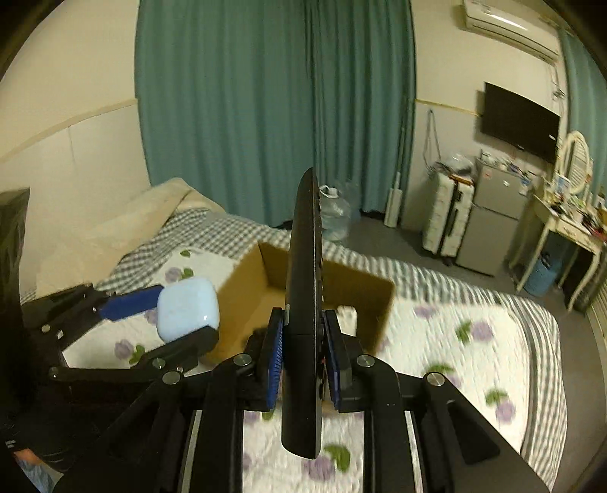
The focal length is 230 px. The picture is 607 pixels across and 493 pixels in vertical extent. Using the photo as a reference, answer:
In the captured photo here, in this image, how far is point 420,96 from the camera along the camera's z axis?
139.4cm

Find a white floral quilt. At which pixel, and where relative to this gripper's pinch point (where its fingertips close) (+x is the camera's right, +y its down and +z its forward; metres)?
[474,341], offset (0.280, 0.106, 0.160)

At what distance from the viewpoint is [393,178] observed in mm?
1926

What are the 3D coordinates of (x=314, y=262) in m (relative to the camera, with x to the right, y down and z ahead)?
(0.005, 0.003, 0.111)

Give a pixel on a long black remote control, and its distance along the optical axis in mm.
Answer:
(305, 303), 102 mm

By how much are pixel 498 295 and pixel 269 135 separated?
1.645m

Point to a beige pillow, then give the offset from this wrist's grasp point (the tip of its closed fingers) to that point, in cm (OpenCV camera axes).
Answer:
[152, 209], offset (-49.7, -18.7, 51.4)

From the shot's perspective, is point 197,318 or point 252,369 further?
point 197,318

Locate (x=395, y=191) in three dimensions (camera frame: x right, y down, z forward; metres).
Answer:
(0.829, -0.569, 1.938)

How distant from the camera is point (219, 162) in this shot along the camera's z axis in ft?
4.187

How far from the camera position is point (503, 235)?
1215 millimetres

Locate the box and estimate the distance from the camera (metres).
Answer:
(364,288), 0.336 metres

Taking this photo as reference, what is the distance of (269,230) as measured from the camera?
0.600 meters

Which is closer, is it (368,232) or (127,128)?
(127,128)

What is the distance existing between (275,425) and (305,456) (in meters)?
0.252

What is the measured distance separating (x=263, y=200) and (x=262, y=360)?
171.2cm

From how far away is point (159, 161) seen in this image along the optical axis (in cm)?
92.8

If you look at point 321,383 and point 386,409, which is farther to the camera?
point 321,383

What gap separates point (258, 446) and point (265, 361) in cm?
27.3

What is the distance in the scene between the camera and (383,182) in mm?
2006

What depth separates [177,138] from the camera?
980 millimetres
